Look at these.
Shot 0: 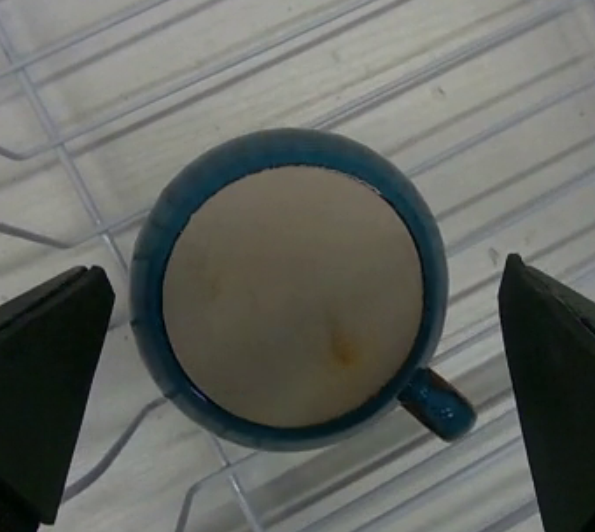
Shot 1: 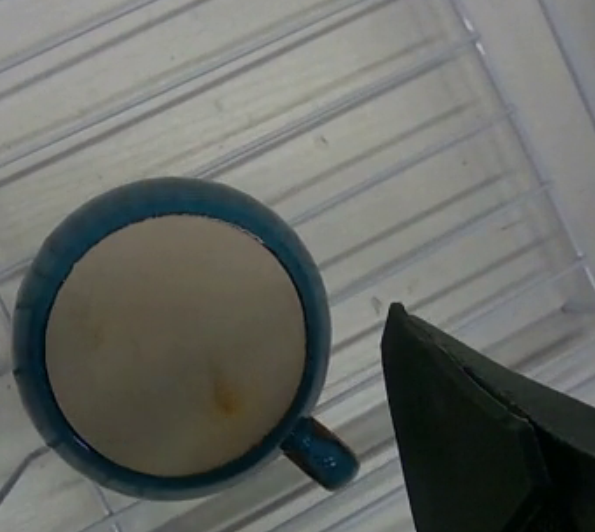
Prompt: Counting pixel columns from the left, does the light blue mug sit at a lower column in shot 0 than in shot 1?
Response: no

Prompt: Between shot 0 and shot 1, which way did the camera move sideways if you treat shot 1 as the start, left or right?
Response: left

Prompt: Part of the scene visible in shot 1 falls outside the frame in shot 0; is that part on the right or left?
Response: right

